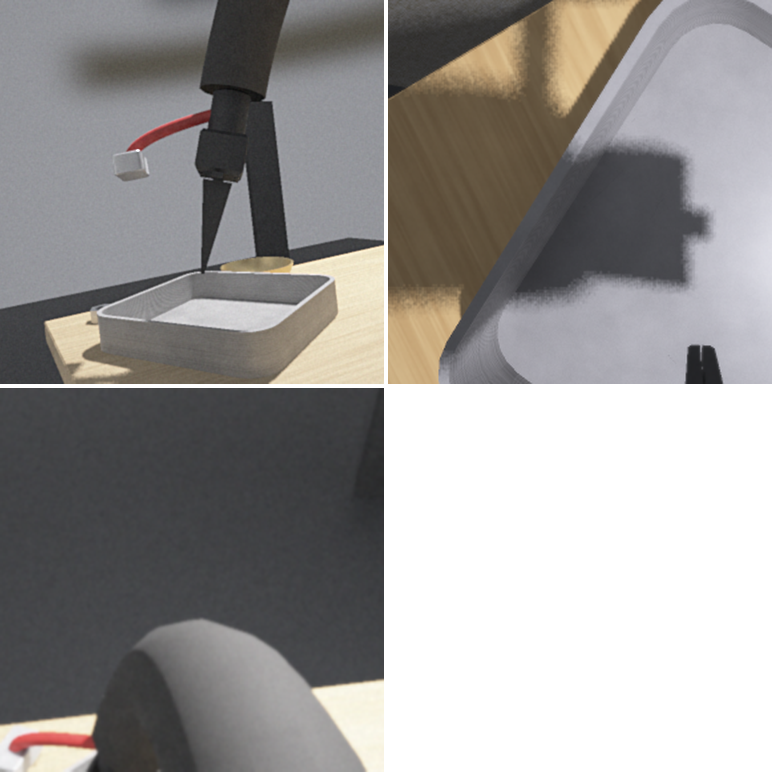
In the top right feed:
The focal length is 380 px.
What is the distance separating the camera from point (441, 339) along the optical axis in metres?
0.242

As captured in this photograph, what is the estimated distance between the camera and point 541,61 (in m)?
0.198

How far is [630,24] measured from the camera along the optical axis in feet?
0.589

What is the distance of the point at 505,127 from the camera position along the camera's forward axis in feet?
0.690

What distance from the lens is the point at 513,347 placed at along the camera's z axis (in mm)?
223

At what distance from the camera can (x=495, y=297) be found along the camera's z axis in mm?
188

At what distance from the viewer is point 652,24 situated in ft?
0.450

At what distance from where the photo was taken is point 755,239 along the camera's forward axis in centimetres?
16.9
